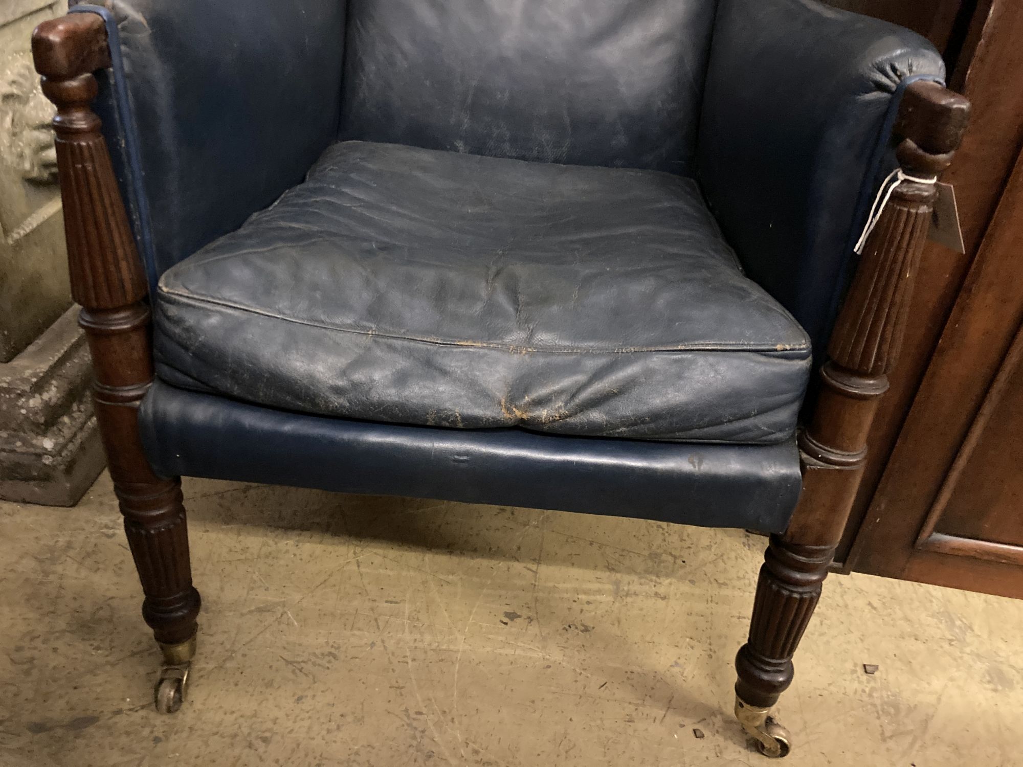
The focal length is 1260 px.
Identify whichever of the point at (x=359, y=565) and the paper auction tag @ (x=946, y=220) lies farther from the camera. the point at (x=359, y=565)
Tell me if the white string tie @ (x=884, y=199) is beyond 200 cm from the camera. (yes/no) no
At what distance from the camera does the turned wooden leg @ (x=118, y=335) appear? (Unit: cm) approximately 103.7 cm
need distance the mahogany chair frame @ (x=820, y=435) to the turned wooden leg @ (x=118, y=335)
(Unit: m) approximately 0.588 m
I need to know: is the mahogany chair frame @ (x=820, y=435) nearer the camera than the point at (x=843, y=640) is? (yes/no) yes
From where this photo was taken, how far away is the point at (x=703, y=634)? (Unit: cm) approximately 132.4 cm
